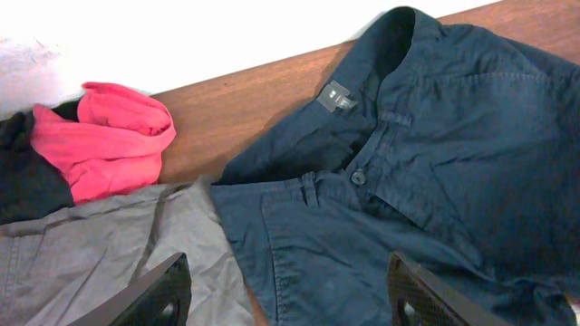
Which lateral direction in the image, right or left, should the navy cloth seen at [430, 173] be shifted to align with the gripper?
A) left
B) right
-> A)
Does the red cloth seen at [103, 148] have to move left or right to be centred horizontally in the picture?
A) left
B) right
-> B)
Assuming the grey garment seen at [75, 254] stays put, should the red cloth seen at [103, 148] be carried down or up in the picture to reach it?
A) up
B) down
-> B)
Tell me: right or left, which direction moves the gripper away from the button seen at [357, 177]?
A) left
B) right
-> A)
The grey garment seen at [75, 254]: which way does the button seen at [357, 177] have to move to get there, right or left?
A) right
B) left
-> B)
quick one: in the image, would the navy cloth seen at [430, 173] go down or up to get to the grey garment seen at [75, 254]?
A) down
B) up
-> A)
To drag the grey garment seen at [75, 254] across to the button seen at [357, 177], does it go up or down in the image?
A) down
B) up
-> B)
